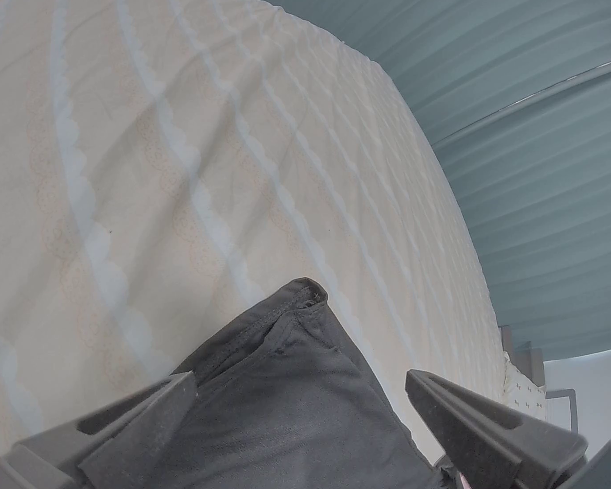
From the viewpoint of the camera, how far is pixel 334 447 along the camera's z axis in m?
0.15

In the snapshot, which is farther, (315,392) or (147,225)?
(315,392)

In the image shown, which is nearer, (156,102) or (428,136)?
(156,102)

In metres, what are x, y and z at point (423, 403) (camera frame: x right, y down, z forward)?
(0.044, 0.057, 0.067)

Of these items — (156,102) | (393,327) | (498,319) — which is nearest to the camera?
(156,102)

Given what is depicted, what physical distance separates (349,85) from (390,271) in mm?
419

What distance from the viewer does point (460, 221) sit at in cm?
81.4

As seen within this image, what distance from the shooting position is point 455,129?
1.03 metres

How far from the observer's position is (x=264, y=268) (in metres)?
0.17

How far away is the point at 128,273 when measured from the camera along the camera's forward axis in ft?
0.35

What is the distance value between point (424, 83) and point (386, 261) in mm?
1297

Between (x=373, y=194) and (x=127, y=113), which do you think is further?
(x=373, y=194)

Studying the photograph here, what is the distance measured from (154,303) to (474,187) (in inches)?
57.69

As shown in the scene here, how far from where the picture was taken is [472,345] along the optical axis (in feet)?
1.67

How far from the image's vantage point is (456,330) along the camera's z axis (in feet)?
1.41

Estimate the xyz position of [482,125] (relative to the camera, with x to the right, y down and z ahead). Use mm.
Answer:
(903, -626, 938)

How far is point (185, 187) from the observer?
0.14 metres

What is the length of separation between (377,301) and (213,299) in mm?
185

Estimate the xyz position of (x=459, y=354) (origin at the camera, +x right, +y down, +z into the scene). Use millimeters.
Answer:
(341, 234, 415)

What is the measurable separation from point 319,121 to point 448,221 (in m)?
0.55

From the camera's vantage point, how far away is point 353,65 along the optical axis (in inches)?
21.73

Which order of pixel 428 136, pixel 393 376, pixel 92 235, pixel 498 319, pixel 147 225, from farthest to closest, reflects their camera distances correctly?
pixel 498 319 > pixel 428 136 > pixel 393 376 > pixel 147 225 > pixel 92 235

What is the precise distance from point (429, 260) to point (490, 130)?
42.75 inches
